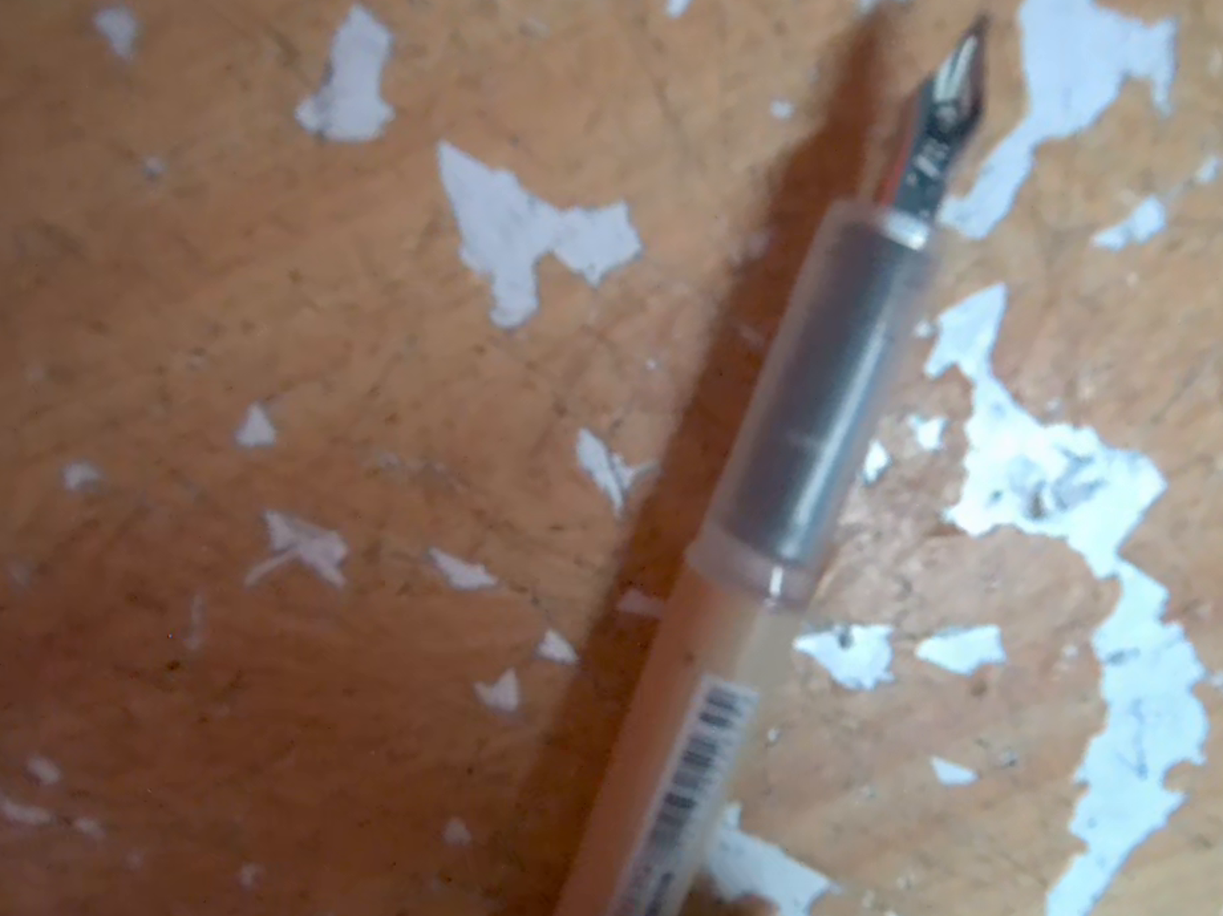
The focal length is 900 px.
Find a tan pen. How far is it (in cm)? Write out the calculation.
Pixel: (756, 562)
Edge pixels: (664, 621), (784, 668)
Size in pixels = √((784 − 664)² + (668 − 621)²) = 129 px
Physical size ≈ 1.1 cm
Depth = focal length × physical size / size in pixels = 900 × 1.1 / 129 = 7.7 cm
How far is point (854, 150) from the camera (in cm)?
7.7
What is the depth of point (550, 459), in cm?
8.0
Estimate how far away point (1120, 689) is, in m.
0.097
